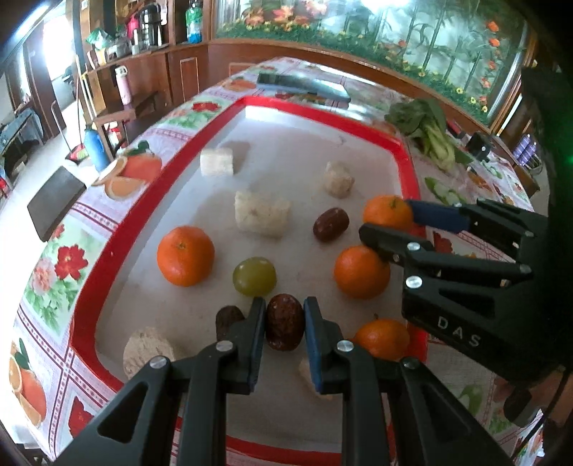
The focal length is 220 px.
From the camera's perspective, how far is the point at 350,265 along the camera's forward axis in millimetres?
122

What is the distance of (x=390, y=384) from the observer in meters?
0.061

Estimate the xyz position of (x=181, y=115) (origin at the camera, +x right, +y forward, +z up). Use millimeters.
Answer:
(-128, 219, 164)

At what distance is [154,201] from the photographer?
5.56 inches

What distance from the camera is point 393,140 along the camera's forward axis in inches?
8.20

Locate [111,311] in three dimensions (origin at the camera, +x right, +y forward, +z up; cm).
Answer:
(-11.6, 11.0, -4.3)

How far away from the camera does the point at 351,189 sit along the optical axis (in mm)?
193

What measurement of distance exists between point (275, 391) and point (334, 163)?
0.565ft

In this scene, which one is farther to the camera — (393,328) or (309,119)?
(309,119)

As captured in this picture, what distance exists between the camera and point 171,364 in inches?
2.57

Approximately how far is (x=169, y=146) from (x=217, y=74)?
122.5cm

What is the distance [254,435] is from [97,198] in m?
0.223

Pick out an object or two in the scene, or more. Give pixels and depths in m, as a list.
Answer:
- red tray (406, 157): 0.195 m
- green grape (254, 276): 0.120 m
- dark red date (284, 321): 0.106 m

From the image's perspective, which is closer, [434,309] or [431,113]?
[434,309]

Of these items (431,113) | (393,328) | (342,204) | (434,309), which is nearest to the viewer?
(434,309)

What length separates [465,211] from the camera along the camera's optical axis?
110 millimetres

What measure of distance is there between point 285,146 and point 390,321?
0.188 m

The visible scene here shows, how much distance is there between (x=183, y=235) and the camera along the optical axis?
114 millimetres
